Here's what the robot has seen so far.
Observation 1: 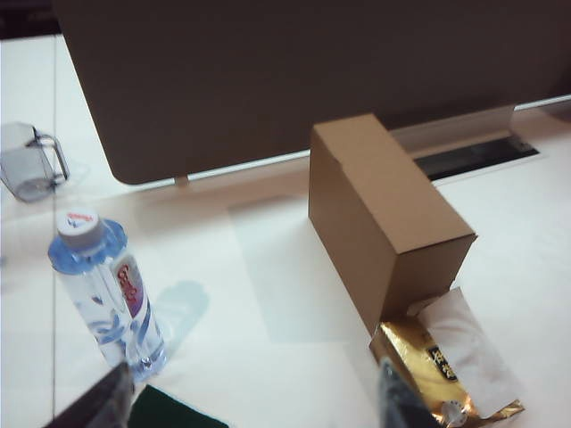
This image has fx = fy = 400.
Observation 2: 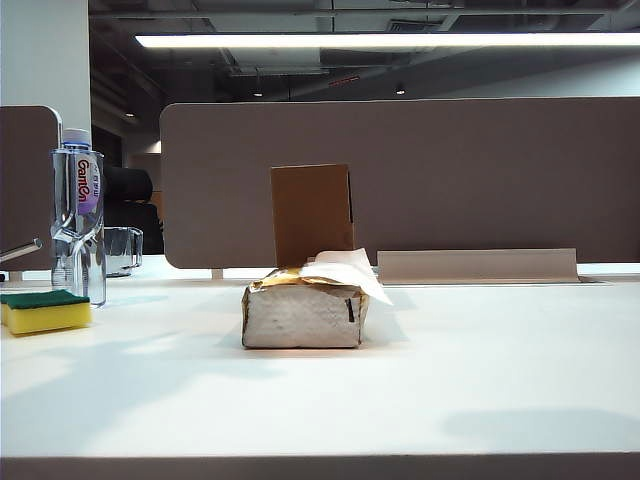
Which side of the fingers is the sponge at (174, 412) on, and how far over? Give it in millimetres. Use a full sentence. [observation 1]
To be in line with the sponge at (174, 412), the fingertips should slide 115 millimetres to the left.
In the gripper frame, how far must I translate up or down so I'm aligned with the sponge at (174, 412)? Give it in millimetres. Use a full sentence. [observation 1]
The up/down move of the end effector in its own frame that lines it up with the sponge at (174, 412) is 303 millimetres down.
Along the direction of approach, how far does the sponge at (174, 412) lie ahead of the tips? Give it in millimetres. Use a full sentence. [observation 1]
For the fingertips to be even with the sponge at (174, 412), the arm must advance 203 millimetres.
